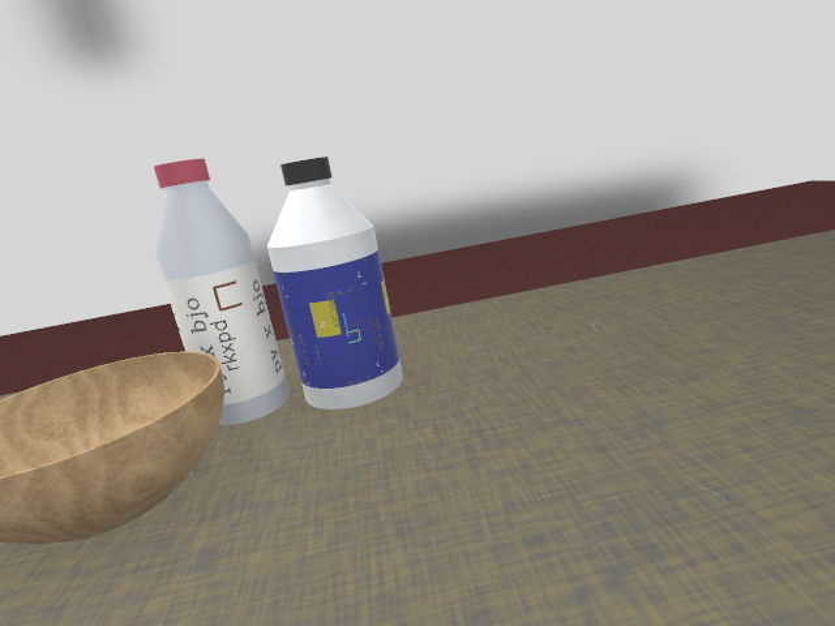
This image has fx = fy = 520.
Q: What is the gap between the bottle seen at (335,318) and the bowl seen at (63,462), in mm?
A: 51 mm.
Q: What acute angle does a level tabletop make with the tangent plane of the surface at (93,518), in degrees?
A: 51 deg.
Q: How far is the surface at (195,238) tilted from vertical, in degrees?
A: 26 deg.
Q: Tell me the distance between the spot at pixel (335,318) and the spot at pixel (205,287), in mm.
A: 81 mm.
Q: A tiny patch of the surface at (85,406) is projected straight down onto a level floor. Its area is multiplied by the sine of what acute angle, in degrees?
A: 22 deg.
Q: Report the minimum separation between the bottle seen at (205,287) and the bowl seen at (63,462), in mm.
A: 5 mm.
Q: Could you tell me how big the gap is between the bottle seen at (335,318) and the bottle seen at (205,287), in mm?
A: 12 mm.
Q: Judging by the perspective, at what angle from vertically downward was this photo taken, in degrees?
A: 74 deg.
